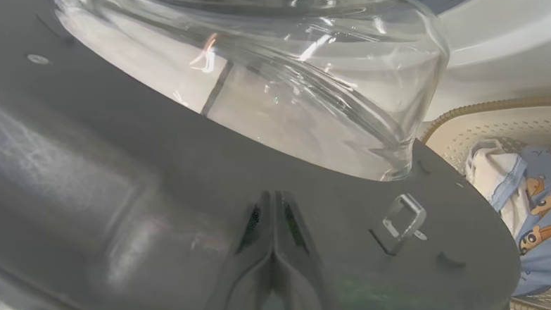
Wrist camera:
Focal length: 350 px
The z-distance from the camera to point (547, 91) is 43.2 centimetres.
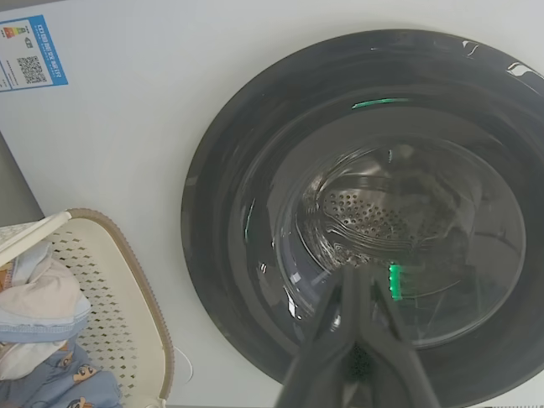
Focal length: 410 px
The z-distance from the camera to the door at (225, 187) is 46.5 centimetres.
